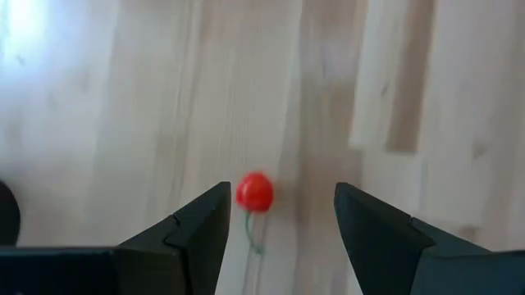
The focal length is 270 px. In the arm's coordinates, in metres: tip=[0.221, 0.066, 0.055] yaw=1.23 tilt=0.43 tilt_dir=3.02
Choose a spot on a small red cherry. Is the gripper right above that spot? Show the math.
Small red cherry: pixel (254, 191)
Where the gripper would land: (290, 186)
Error right in the picture ≈ -0.023 m
Error up in the picture ≈ -0.002 m
Picture right, in the arm's axes = (cos(yaw), sin(yaw)) = (cos(1.23), sin(1.23)) = (0.334, 0.942)
Picture up, in the arm's axes = (-sin(yaw), cos(yaw)) = (-0.942, 0.334)
Move = error right × picture right + error up × picture up = -0.023 × (0.334, 0.942) + (-0.002) × (-0.942, 0.334) = (-0.006, -0.022) m
Goal = tip + move = (0.221, 0.066) + (-0.006, -0.022) = (0.215, 0.044) m
Length of the move = √((-0.006)² + (-0.022)²) = 0.023 m
Lined up (within 0.02 m)? 0.023 ≥ 0.02, so no
